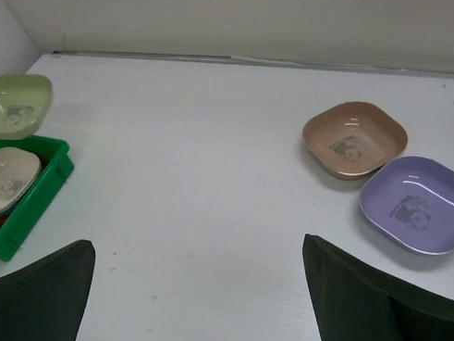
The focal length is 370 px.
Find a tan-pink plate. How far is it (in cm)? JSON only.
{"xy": [353, 137], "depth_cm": 62.2}
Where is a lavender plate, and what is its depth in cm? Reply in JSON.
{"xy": [427, 207], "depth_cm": 52.5}
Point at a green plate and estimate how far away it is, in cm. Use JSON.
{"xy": [8, 107], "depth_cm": 67.2}
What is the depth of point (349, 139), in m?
0.62
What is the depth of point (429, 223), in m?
0.51
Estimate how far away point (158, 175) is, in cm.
66.4
